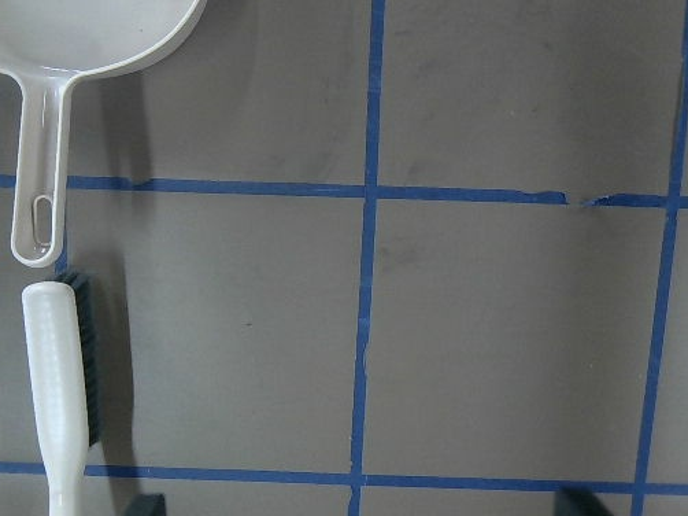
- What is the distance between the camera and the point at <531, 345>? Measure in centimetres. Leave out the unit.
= 51.8
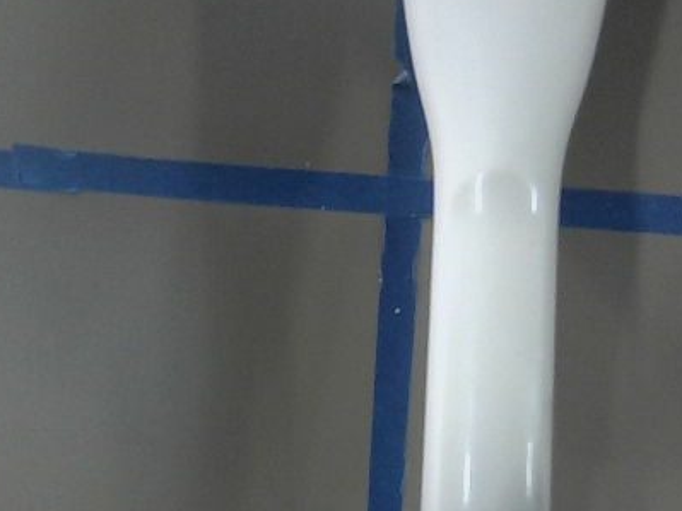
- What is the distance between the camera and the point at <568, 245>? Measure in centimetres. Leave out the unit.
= 19.6
